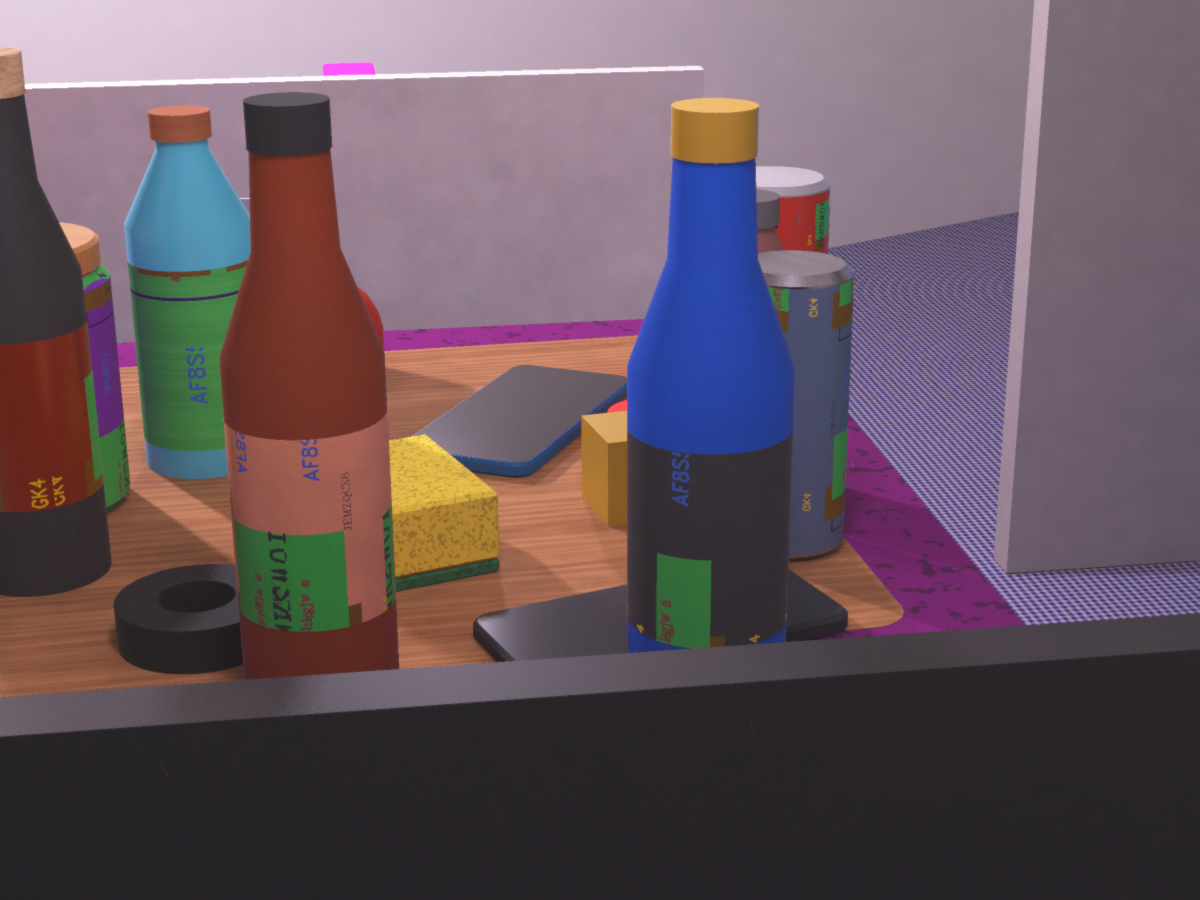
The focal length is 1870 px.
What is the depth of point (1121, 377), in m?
2.90
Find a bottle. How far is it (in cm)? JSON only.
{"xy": [305, 419], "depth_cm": 66.2}
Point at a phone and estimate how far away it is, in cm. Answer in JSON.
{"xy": [523, 418], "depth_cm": 101.3}
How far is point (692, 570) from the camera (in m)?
0.67
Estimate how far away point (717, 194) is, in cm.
63.3
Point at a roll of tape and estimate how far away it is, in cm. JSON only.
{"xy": [181, 620], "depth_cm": 74.9}
